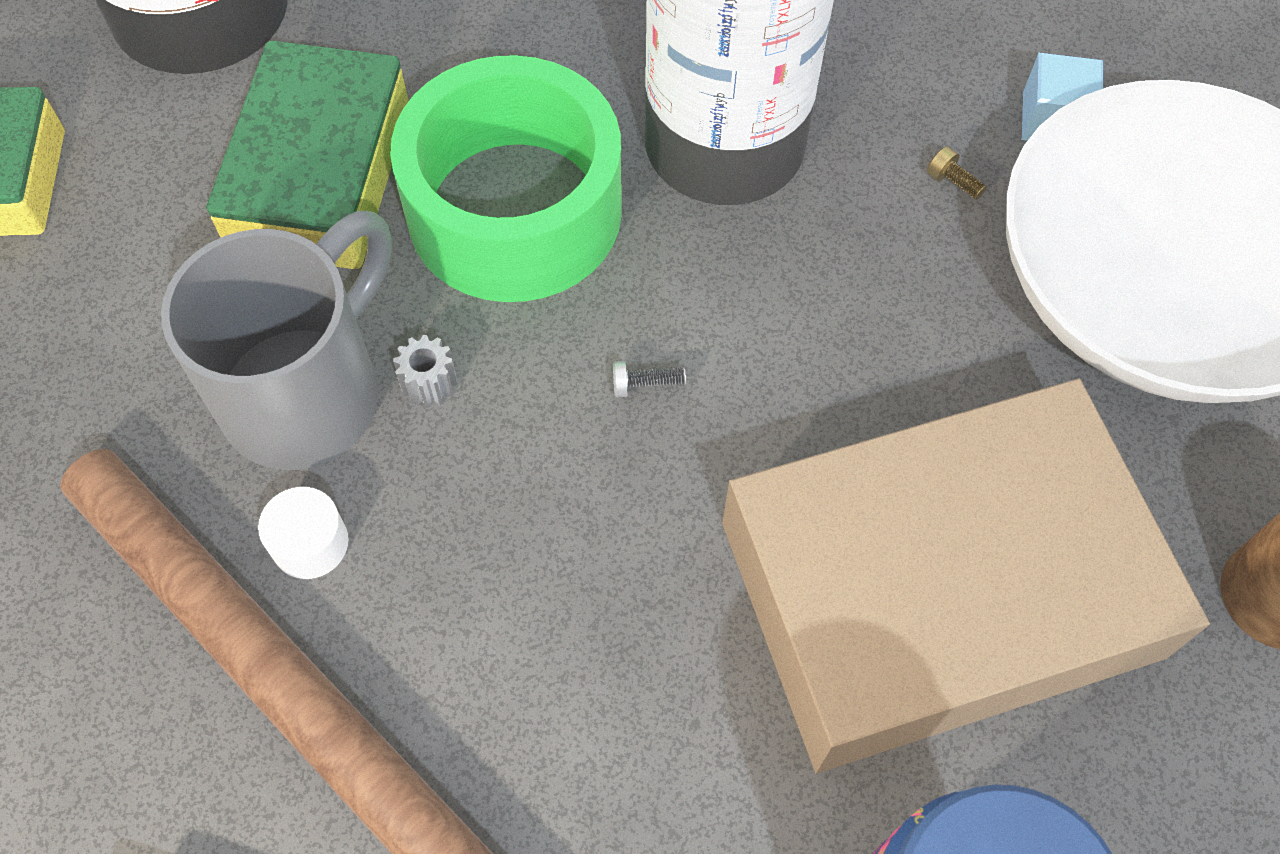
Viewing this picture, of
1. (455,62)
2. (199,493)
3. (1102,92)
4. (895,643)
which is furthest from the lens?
(455,62)

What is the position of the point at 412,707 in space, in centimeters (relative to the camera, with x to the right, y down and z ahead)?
(-8.6, 10.6, 50.2)

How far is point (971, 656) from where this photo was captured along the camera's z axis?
0.466 m

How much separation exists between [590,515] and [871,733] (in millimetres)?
147

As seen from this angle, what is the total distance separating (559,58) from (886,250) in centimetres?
18.7

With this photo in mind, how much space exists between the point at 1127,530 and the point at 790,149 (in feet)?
0.723

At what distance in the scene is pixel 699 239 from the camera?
0.598 m

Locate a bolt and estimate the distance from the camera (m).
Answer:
(644,377), 0.554 m

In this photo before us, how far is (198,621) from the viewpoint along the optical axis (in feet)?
1.615

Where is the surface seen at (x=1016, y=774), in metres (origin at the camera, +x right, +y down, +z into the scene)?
(0.140, 0.129, 0.492)

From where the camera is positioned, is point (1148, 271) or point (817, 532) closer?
point (817, 532)

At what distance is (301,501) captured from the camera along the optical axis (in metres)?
0.517

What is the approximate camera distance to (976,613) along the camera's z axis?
0.473m

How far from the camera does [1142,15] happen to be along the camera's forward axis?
25.94 inches

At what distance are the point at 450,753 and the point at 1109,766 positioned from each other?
0.246 meters

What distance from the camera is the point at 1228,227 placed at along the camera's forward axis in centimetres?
59.6

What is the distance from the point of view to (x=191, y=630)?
1.627ft

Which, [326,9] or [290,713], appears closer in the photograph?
[290,713]
